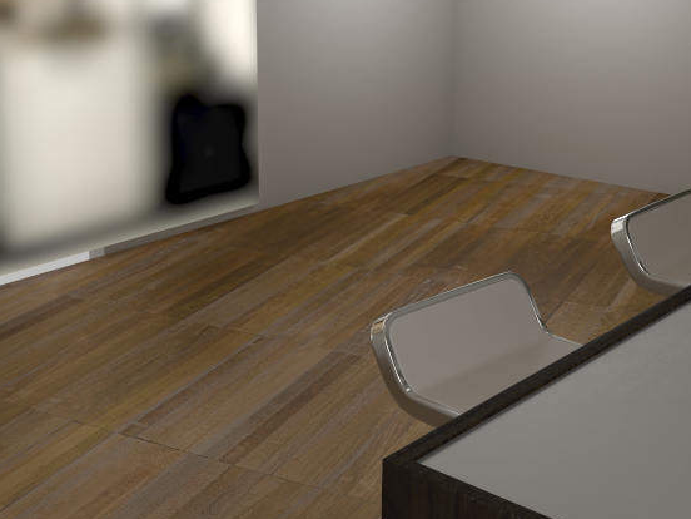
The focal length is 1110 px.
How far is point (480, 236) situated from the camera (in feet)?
17.4

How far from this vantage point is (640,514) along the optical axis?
81cm

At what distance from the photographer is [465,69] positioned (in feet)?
21.9

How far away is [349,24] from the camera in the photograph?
592 cm

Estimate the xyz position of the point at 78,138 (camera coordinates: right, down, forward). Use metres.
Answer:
(-1.15, -0.52, 4.69)

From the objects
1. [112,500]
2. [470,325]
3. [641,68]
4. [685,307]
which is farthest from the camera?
[641,68]

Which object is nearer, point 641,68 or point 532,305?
point 532,305

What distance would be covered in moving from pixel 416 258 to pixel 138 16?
163 centimetres

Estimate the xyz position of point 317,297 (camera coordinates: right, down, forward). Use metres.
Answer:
(-0.11, 0.15, 4.48)

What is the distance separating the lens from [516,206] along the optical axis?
5803 millimetres

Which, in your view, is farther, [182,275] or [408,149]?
[408,149]

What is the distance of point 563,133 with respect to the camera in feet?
20.9

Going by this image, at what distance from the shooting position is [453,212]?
568 centimetres

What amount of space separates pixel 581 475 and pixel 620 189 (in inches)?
215

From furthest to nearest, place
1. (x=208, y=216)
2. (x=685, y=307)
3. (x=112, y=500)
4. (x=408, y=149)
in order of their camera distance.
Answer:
1. (x=408, y=149)
2. (x=208, y=216)
3. (x=112, y=500)
4. (x=685, y=307)

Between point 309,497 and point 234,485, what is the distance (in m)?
0.21

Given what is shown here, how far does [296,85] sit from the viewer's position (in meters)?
5.70

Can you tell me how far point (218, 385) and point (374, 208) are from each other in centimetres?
224

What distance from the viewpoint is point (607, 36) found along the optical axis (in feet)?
19.9

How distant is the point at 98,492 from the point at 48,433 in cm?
40

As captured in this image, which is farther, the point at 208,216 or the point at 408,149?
the point at 408,149

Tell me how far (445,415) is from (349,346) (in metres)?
2.17

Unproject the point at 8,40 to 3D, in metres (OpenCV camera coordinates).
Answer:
(-1.35, -0.87, 4.32)
